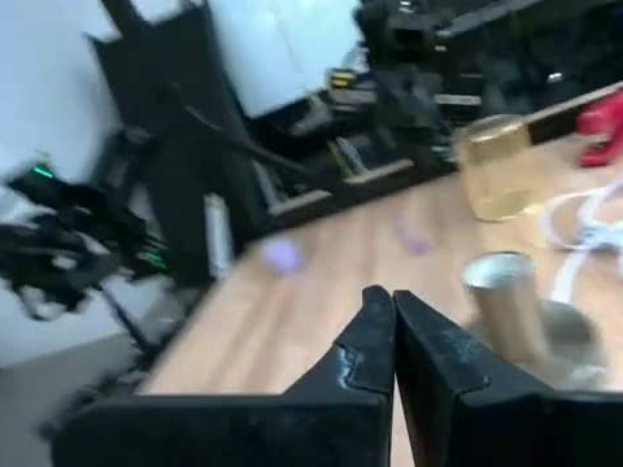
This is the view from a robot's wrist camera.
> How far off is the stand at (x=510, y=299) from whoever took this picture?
238 mm
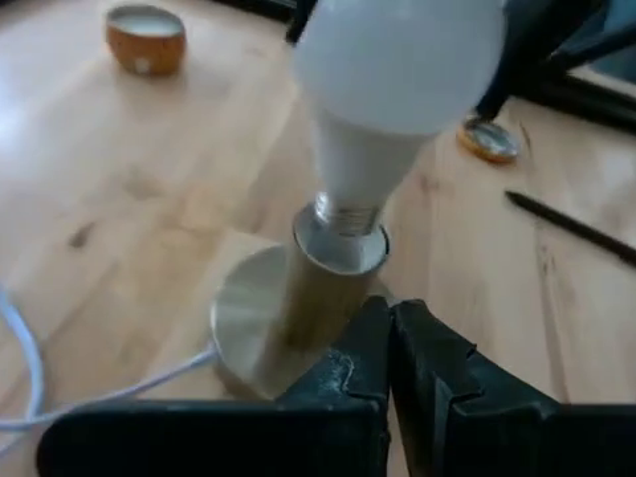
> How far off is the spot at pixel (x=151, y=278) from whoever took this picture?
238 mm
